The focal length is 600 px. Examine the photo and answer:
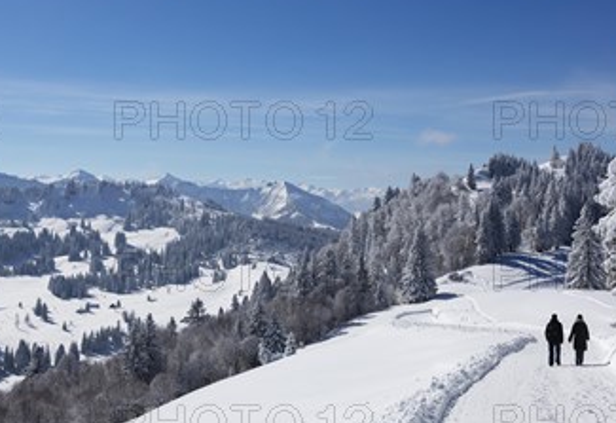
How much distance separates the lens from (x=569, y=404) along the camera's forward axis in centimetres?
1441

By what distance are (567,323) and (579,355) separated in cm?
2642

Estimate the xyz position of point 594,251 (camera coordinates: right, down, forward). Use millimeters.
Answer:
(32208, 4412, 69039)

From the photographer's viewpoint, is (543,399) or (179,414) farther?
(179,414)

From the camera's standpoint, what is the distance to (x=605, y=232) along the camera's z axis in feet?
74.3

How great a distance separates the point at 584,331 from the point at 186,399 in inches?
709

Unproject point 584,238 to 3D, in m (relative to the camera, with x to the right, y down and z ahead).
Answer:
(30.94, 2.90, 68.51)

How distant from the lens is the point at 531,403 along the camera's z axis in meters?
14.6

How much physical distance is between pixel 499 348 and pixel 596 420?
14310 millimetres

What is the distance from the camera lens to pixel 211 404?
81.8 ft

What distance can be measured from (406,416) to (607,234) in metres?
13.4

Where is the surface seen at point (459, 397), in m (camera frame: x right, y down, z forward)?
(3.92, 4.80, 16.01)

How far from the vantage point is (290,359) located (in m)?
36.7

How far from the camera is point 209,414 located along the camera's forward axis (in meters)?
22.9

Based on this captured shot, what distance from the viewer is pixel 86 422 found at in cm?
8022

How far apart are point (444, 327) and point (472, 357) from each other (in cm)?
3095

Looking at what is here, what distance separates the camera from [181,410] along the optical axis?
25518mm

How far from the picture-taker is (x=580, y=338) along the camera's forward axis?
20935 millimetres

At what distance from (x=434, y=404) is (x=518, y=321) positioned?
42269 millimetres
